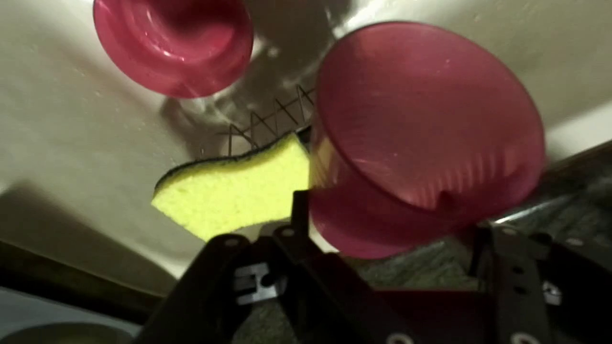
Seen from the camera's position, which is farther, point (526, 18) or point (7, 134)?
point (526, 18)

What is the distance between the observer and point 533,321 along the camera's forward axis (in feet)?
0.243

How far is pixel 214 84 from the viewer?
0.329 metres

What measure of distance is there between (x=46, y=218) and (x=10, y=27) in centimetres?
15.0

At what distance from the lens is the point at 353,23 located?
33.6cm

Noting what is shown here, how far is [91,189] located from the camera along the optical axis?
27.2 centimetres

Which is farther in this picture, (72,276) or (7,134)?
(72,276)

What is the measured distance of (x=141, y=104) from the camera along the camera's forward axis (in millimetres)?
332

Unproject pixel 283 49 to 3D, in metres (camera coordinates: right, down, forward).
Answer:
(-0.025, -0.122, 0.346)

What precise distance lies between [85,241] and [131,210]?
0.041 meters

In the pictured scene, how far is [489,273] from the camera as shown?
0.096 m

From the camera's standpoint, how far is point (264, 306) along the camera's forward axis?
29.5cm

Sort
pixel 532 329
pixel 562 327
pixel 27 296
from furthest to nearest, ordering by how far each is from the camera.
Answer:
pixel 27 296
pixel 562 327
pixel 532 329

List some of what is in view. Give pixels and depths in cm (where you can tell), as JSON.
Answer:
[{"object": "pink cup", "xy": [430, 128]}, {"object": "wire caddy", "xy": [253, 128]}, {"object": "yellow sponge", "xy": [238, 191], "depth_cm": 25.9}]

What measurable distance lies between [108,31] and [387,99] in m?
0.249

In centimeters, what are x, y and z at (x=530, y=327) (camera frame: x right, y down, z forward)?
(4.6, 3.2, 7.2)

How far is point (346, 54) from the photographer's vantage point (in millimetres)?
123

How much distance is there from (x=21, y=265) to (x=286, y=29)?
277mm
